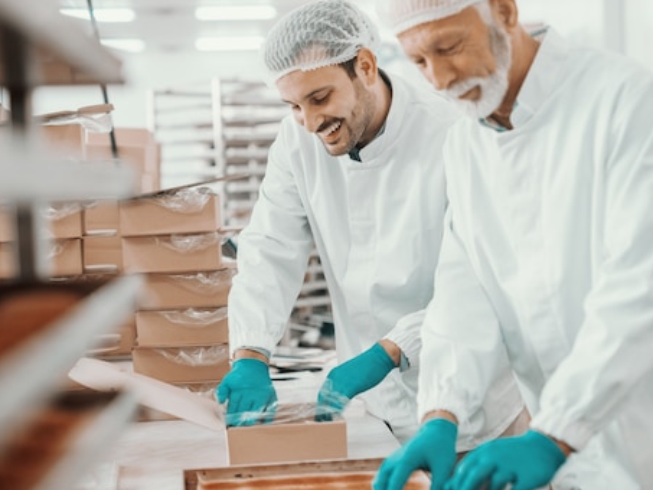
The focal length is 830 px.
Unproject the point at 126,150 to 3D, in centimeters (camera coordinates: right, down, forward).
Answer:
(-93, -44, 388)

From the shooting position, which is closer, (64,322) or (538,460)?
(64,322)

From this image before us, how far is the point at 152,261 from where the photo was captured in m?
2.60

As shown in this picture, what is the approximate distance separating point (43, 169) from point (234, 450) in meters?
1.13

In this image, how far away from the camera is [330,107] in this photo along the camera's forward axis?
1.92 meters

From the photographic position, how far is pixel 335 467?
1.45m

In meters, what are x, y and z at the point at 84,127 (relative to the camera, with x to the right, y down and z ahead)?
(-0.83, -0.40, 2.87)

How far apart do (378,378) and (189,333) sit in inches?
33.9

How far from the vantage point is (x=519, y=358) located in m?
1.57

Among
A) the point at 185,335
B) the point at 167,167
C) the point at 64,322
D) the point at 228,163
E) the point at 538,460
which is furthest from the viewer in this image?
the point at 167,167

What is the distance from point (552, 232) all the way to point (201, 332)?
4.65 ft

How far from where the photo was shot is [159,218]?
260cm

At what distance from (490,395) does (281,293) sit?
0.65m

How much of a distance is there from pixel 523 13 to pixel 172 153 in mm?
5718

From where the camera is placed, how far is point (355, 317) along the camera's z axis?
2.11 meters

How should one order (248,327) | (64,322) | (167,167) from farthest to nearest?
(167,167), (248,327), (64,322)

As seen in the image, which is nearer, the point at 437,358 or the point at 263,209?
the point at 437,358

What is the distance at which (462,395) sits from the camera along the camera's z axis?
4.88 feet

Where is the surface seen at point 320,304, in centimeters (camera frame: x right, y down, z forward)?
(-4, 40, 557)

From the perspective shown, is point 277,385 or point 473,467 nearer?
point 473,467

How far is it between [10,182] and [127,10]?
7933 mm

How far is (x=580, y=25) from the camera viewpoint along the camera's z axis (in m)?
3.80

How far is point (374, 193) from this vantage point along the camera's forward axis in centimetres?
208
